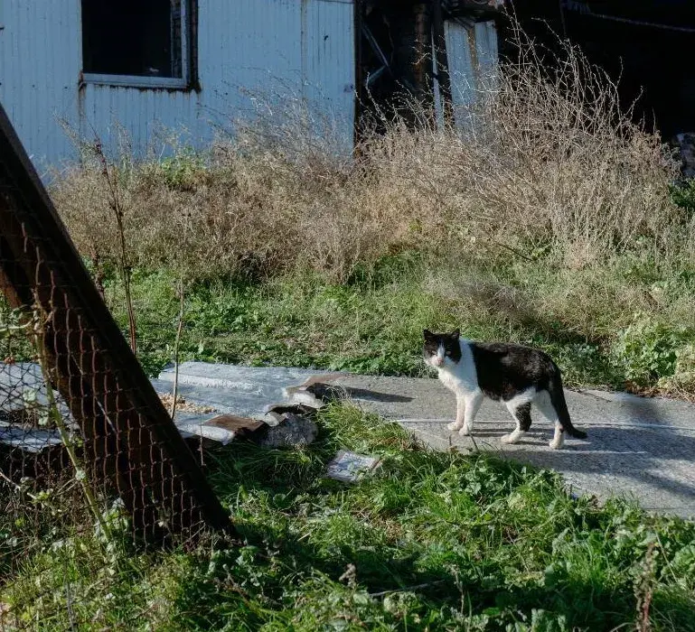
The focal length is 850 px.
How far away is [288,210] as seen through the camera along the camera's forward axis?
373 inches

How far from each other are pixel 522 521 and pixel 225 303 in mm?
5014

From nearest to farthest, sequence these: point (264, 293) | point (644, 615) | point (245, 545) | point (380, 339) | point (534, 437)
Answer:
point (644, 615) < point (245, 545) < point (534, 437) < point (380, 339) < point (264, 293)

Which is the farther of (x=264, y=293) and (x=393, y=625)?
(x=264, y=293)

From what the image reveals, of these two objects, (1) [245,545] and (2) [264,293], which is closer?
(1) [245,545]

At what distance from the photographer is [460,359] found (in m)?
4.86

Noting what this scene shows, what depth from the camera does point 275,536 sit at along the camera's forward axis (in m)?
3.45

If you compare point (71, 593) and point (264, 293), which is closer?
point (71, 593)

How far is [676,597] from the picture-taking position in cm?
301

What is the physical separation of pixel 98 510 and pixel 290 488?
1198mm

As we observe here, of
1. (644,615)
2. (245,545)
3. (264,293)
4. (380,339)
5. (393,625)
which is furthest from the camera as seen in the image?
(264,293)

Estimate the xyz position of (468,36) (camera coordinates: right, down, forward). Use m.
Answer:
(2.15, -4.96, 15.02)

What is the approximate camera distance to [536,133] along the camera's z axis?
8898mm

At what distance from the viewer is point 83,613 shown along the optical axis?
2.93 m

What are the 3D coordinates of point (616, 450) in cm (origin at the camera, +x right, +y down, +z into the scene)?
(146, 73, 461)

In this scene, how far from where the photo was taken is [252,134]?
1062 cm

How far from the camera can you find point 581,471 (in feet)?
13.9

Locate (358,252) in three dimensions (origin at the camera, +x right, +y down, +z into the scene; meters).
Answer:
(0.11, -0.65, 8.62)

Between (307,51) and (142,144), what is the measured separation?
3121mm

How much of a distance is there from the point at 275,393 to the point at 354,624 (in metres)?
2.81

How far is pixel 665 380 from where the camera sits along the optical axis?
6.00 m

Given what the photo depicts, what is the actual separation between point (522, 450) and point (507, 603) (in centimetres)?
167

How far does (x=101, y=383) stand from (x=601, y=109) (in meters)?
7.43
